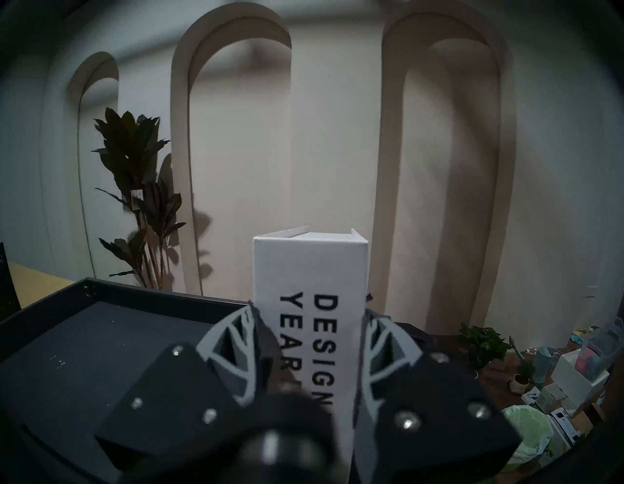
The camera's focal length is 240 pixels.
Determine the distance from the surface at <498, 371> to the surface at <347, 339>.
Answer: About 6 feet.
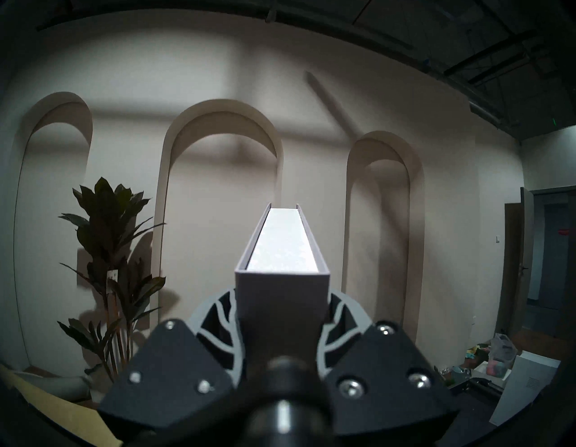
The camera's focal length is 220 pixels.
Determine the distance from the surface at <253, 213> to the surface at <237, 140>.
Answer: About 2 feet.
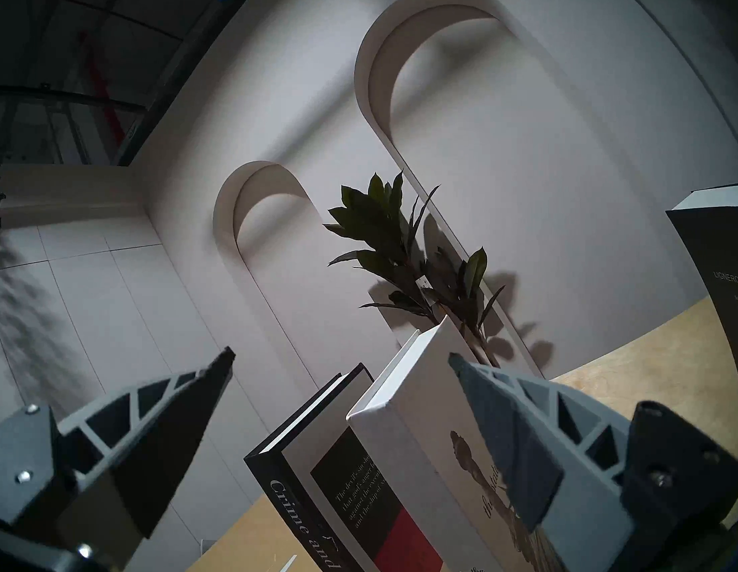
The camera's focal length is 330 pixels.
Determine the distance from the surface at <397, 119> to the surface at <242, 179>.
Answer: About 3 feet.
